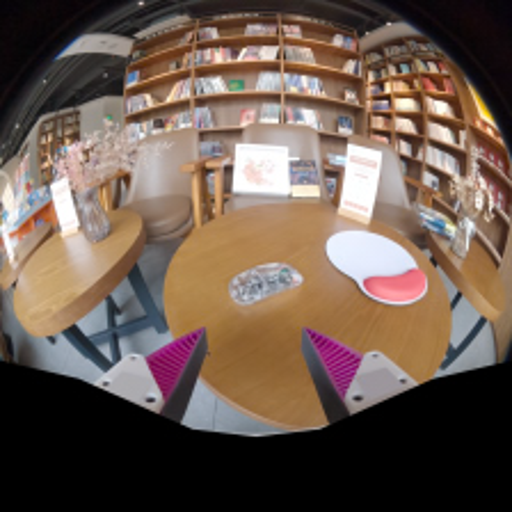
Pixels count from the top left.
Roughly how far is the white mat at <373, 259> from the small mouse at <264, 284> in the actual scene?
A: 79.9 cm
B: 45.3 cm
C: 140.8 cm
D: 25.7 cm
D
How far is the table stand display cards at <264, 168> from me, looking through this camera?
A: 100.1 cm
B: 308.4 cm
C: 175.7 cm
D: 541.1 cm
A
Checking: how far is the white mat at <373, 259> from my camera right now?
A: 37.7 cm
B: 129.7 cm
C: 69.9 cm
A
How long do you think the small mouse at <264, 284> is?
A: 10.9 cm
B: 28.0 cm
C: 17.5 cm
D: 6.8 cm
A
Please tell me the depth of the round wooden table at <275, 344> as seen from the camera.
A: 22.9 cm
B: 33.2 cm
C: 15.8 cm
A
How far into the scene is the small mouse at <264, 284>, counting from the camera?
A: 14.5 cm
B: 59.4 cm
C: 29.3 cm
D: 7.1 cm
C
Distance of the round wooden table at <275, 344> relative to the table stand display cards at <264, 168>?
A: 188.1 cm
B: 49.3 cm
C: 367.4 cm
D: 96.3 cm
D
